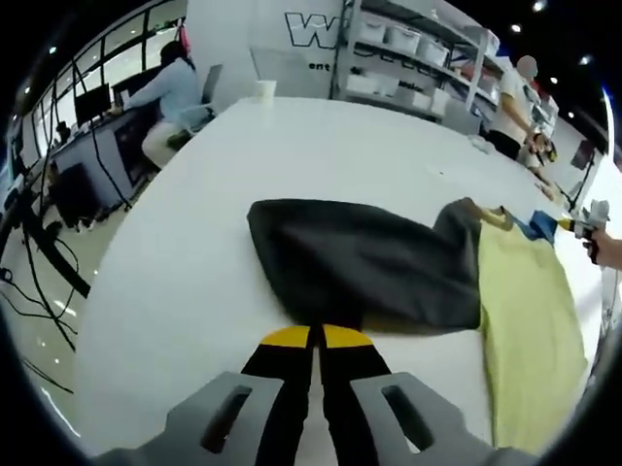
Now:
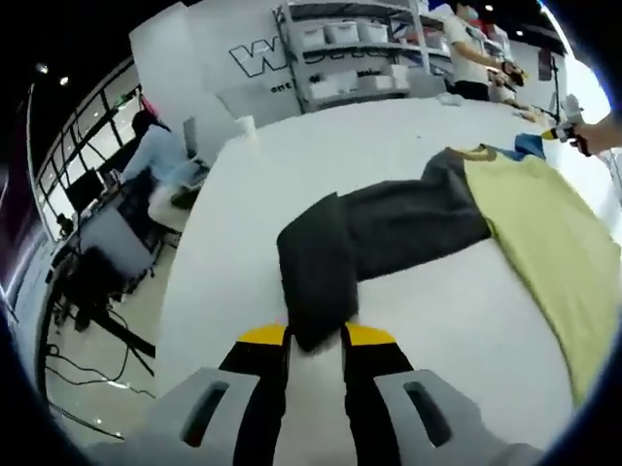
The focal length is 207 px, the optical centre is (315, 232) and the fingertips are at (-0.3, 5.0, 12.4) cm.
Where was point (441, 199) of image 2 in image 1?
[442, 258]
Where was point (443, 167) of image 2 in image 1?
[462, 224]
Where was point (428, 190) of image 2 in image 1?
[433, 243]
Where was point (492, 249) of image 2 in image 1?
[473, 341]
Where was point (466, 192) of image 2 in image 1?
[474, 264]
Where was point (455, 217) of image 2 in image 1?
[450, 288]
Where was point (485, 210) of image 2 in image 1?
[485, 292]
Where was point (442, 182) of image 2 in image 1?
[457, 243]
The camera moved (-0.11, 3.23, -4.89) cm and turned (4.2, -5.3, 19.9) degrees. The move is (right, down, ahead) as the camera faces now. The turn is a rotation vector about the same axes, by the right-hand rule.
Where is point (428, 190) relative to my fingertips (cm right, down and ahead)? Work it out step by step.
Match in image 1: (433, 243)
Lens distortion: significant, but it mostly cancels in the depth
With the camera's turn undone = (433, 243) rotated by (-4.2, 5.3, -19.9) degrees = (459, 212)
Parallax in x = 459 - 428 = 31 px
Pixels from centre = 459 - 315 = 144 px
Depth = (focal length * move right - pixels from centre * move ahead) / parallax = (207 * (-0.11) - 144 * (-4.89)) / 31 = (-22.77 - (-704.16)) / 31 = 681.39 / 31 = 22.0 cm
Right of the camera ~ 13.7 cm
Down from the camera ~ -5.1 cm
From the fingertips = (right, down, depth) - fingertips = (13.7, -5.1, 22.0) - (-0.3, 5.0, 12.4) = (14.0, -10.1, 9.6) cm
Between the fingers? no
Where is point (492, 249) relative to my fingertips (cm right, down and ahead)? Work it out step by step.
Match in image 1: (473, 341)
Lens distortion: too large to triangulate
Depth by eye ~ 14.9 cm
Right of the camera ~ 17.7 cm
Down from the camera ~ 1.6 cm
From the fingertips = (right, down, depth) - fingertips = (17.7, 1.6, 14.9) - (-0.3, 5.0, 12.4) = (18.0, -3.4, 2.5) cm
Between the fingers? no
